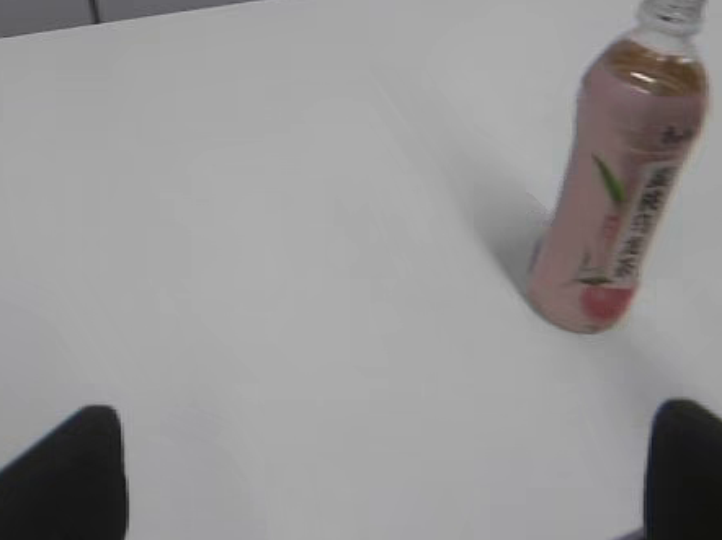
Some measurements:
Q1. Could you estimate how far the bottle is from the camera in millimeters? A rough figure will do.
A1. ~410 mm.

Q2. The surface at (624, 44) or the surface at (559, 405): which one is farther away from the camera?
A2. The surface at (559, 405).

